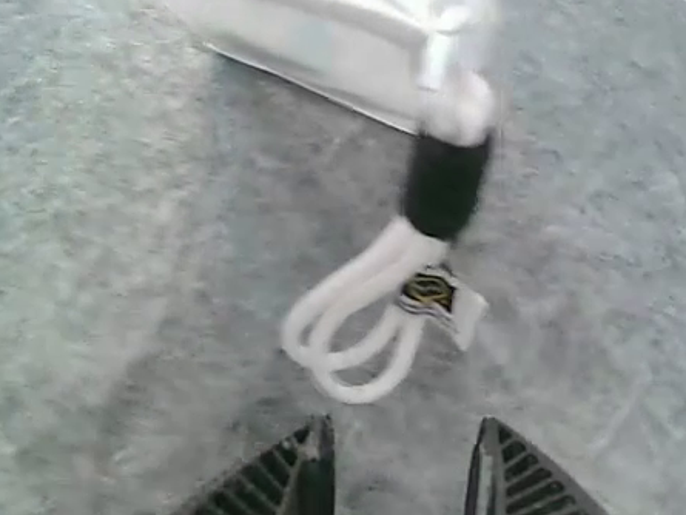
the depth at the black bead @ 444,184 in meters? 0.141 meters
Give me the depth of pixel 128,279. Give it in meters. 0.257 meters
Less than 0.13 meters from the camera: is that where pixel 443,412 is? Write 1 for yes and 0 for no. 0
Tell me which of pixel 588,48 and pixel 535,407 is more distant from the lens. pixel 588,48
